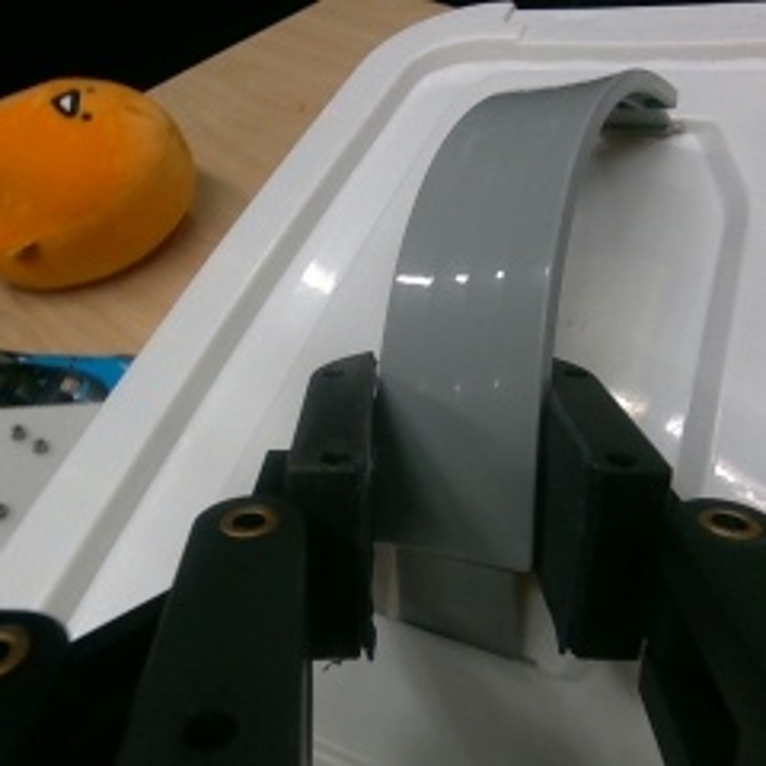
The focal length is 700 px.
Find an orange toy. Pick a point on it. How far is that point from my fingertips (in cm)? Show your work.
Where the fingertips would meet: pixel (433, 423), depth ≈ 11.2 cm
Orange toy: pixel (68, 170), depth ≈ 36.6 cm
Forward = object depth − fingertip depth = 36.6 − 11.2 = 25.4 cm
Right of the fingertips ≈ -17.3 cm
Down from the fingertips ≈ -11.9 cm
Straight-line distance = √(forward² + right² + down²) = √(25.4² + (-17.3)² + (-11.9)²) = 33.0 cm
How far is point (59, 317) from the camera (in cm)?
41.2
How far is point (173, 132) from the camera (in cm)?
40.6
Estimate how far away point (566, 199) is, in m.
0.093
